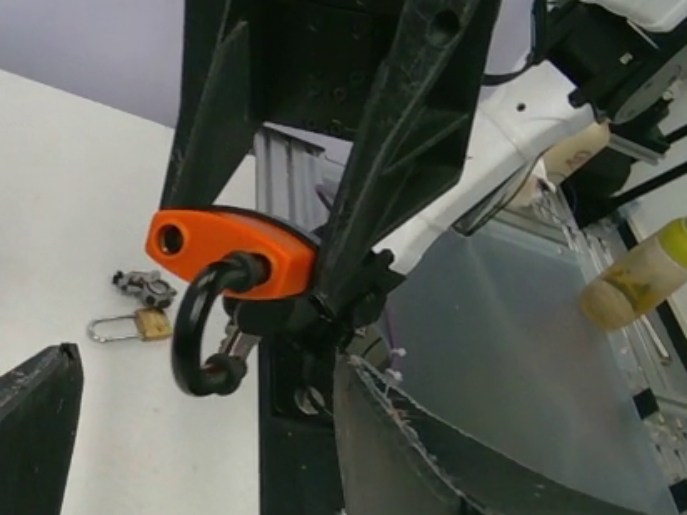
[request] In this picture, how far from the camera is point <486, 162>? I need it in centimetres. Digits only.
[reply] 60.3
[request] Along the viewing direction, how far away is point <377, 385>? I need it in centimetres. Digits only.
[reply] 12.0
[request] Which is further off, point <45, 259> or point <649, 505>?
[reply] point <649, 505>
